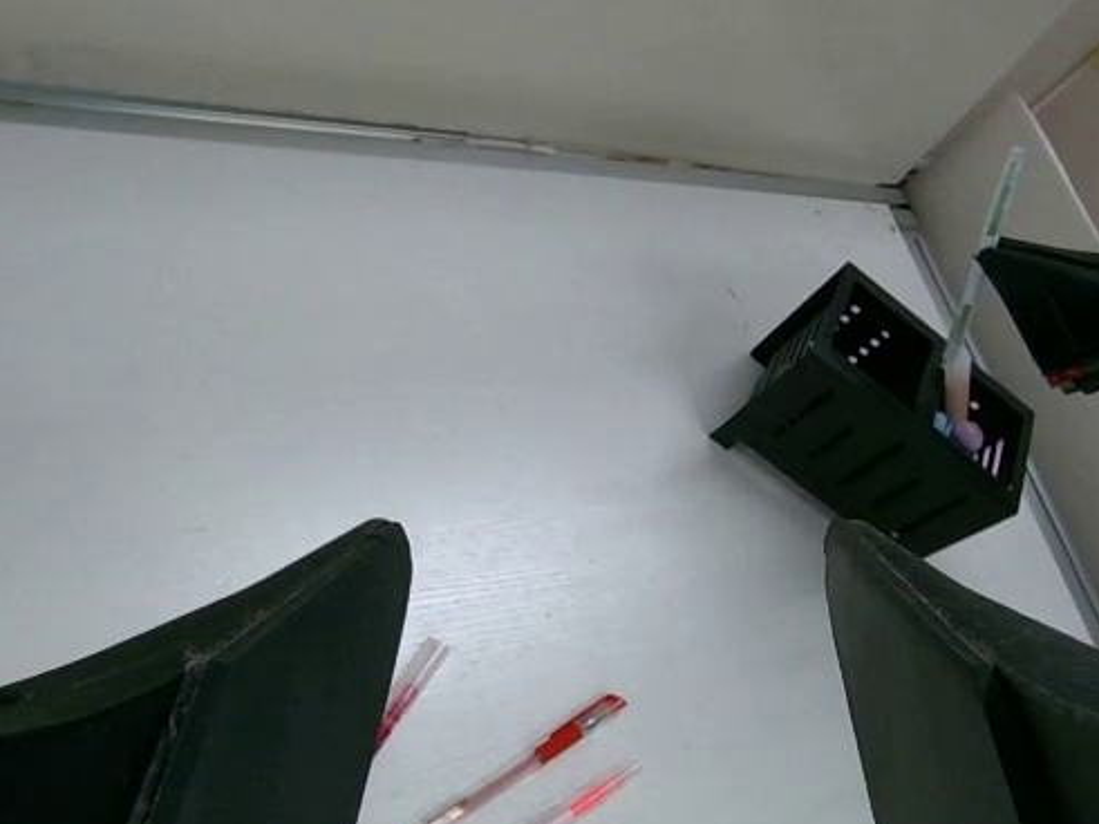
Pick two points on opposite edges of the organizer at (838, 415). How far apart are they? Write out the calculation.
True span ≈ 22.4 cm
Opposite edges: (767, 339), (993, 522)
Span in the image = √((993 − 767)² + (522 − 339)²) = 291 px
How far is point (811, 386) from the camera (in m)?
0.594
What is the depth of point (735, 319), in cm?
74.5
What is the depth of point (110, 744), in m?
0.067
